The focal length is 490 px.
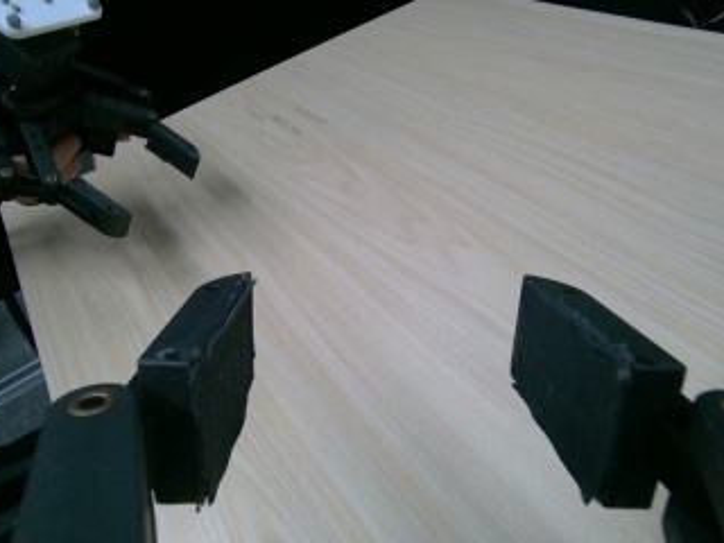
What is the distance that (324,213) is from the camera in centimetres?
36.1

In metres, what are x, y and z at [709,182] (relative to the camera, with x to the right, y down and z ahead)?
(0.218, -0.056, 0.319)

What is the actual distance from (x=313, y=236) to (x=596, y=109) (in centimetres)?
24.6

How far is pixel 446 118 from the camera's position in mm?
422

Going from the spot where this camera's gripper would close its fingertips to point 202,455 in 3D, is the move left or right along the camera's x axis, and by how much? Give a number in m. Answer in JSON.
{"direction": "left", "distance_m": 0.026}

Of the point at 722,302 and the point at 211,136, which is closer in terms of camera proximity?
the point at 722,302

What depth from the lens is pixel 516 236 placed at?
31.3 cm

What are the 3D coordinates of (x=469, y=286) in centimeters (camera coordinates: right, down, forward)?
(6.2, 0.9, 29.2)

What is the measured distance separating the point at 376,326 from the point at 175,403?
0.218 m

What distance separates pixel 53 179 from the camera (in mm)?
275

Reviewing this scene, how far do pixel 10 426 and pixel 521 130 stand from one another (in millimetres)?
1164

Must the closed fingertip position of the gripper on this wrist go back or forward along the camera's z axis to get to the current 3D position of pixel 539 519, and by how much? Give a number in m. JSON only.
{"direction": "forward", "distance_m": 0.088}

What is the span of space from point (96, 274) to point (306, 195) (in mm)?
168

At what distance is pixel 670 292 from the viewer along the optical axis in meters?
0.267

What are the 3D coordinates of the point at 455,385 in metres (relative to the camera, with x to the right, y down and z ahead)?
(0.046, 0.057, 0.248)

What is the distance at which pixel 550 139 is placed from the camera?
1.241 feet

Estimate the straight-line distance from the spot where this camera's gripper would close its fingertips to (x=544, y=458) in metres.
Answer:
0.149

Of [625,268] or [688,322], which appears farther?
[625,268]

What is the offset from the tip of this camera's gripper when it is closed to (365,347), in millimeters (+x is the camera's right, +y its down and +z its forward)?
(-1, 35, 160)

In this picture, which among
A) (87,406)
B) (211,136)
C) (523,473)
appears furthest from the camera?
(211,136)

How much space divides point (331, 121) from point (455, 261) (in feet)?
0.711

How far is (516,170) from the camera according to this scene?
35.8 cm

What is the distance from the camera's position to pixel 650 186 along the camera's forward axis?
325 mm

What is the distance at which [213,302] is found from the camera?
8.4 centimetres

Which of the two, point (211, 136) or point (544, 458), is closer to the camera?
point (544, 458)

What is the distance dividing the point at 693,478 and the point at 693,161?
1.107 ft

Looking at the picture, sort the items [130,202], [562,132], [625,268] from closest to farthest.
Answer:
[625,268]
[562,132]
[130,202]
